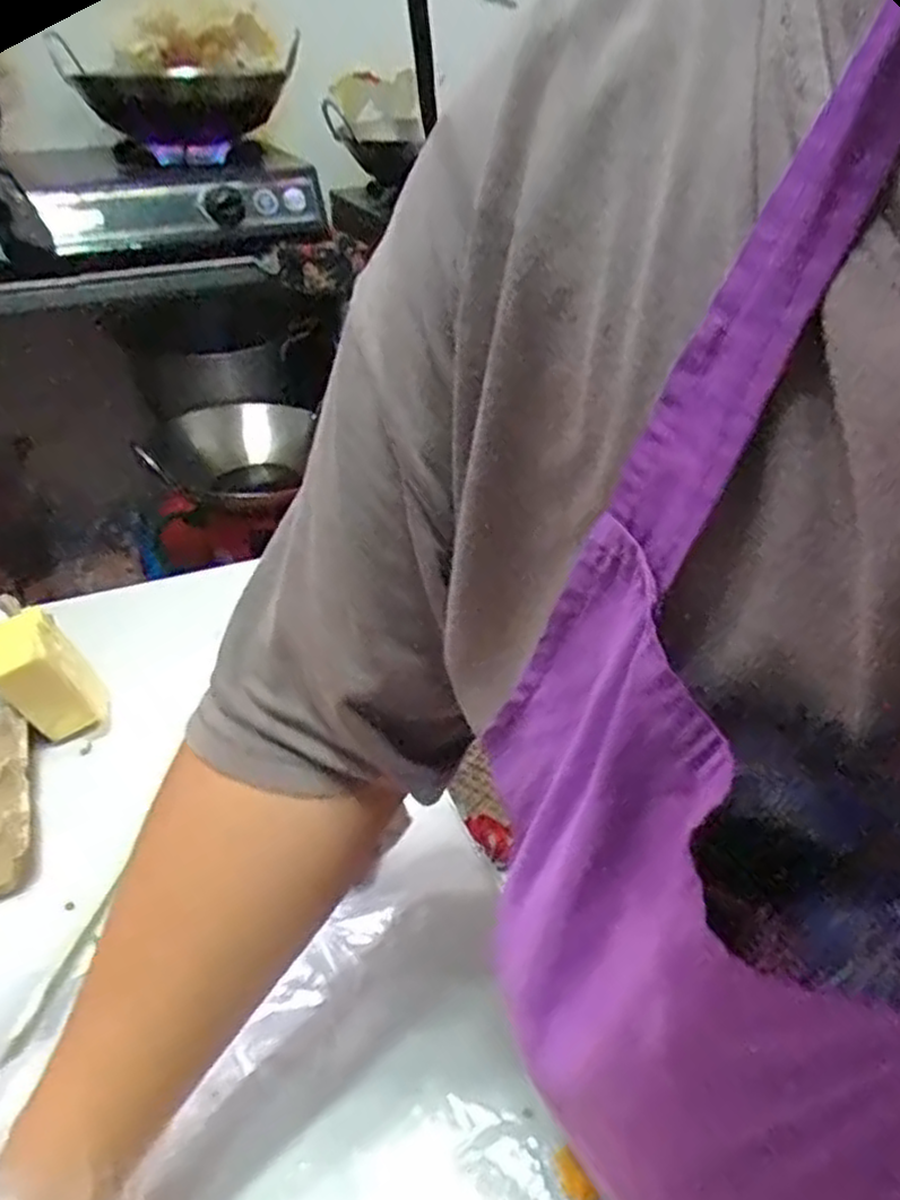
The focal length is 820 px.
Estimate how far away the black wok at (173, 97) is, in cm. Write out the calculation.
Edges: (50, 56), (296, 60)
Physical span ≈ 37.3 cm
Span in the image = √((296 - 50)² + (60 - 56)²) = 246 px
Distance from the camera = focal length × physical span / span in the image = 820 × 37.3 / 246 = 124.3 cm
